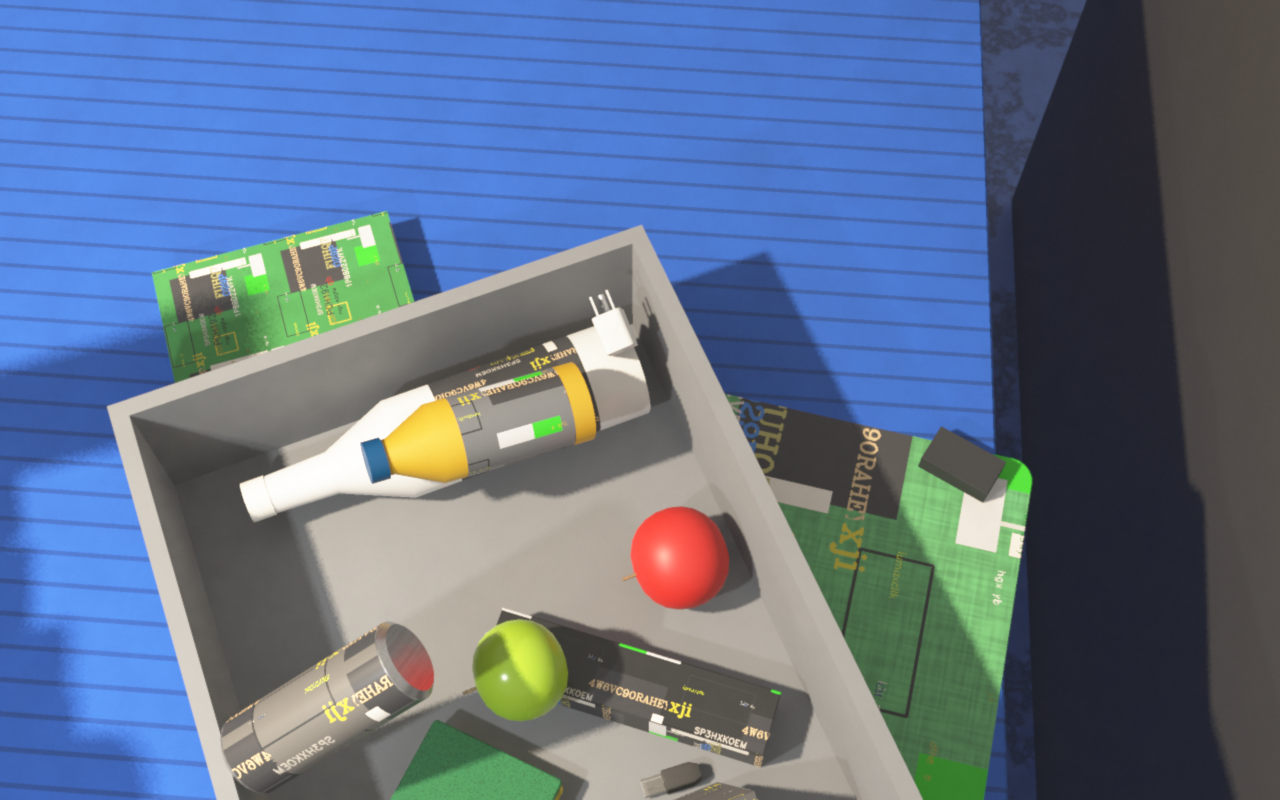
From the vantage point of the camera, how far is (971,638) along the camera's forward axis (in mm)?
1115

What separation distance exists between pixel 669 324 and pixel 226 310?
36.0 cm

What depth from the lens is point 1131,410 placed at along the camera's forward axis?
165.8 centimetres

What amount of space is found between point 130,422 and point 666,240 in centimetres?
45.4

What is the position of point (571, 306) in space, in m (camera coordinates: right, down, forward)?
(-0.052, -0.071, 1.172)

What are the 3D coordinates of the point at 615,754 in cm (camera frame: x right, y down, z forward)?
(-1.7, 24.7, 107.3)

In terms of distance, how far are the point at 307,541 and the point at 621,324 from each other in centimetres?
28.6

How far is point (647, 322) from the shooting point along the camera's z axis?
3.856 ft

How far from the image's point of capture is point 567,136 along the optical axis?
1322mm

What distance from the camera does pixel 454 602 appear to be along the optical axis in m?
1.12

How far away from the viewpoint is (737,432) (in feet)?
3.47

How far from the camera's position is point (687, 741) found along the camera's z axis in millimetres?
1068

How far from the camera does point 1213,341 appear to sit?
141.1cm

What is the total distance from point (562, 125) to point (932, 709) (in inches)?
22.91

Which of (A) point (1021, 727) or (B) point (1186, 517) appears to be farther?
(A) point (1021, 727)

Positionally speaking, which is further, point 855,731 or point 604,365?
point 604,365

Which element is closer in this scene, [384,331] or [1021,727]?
[384,331]
